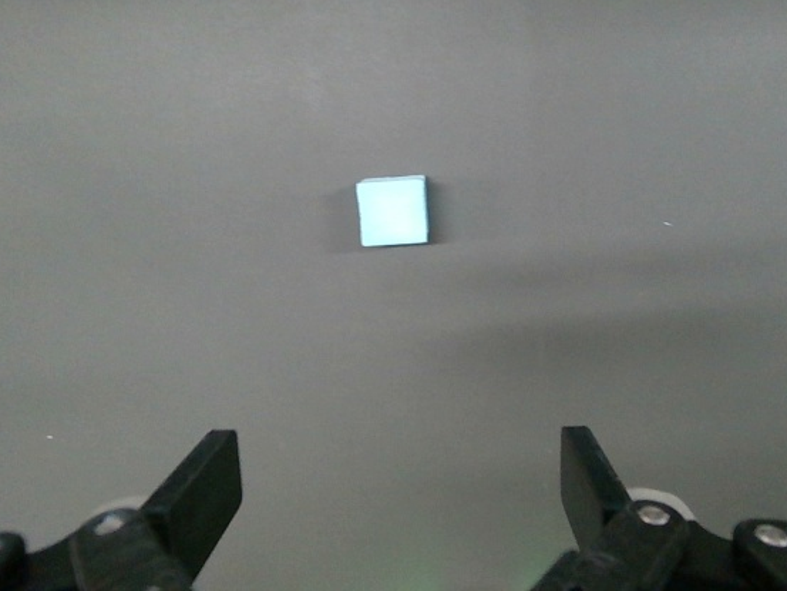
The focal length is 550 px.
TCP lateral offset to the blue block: left: 33 mm
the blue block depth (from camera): 509 mm
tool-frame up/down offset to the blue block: up: 80 mm
